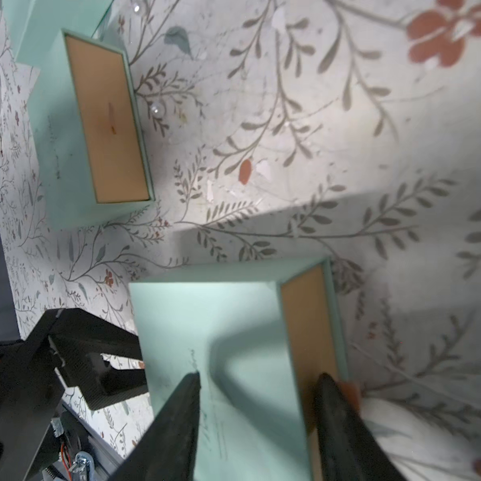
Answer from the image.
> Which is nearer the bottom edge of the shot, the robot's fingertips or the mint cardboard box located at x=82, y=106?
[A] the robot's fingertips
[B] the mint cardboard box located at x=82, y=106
[A] the robot's fingertips
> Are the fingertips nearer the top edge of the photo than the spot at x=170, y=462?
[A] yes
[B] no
[A] yes
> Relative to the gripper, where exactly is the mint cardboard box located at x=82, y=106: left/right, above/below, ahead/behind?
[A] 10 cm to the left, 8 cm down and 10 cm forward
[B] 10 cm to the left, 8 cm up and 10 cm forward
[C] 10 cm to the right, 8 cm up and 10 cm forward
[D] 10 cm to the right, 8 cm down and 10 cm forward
[B] 10 cm to the left, 8 cm up and 10 cm forward
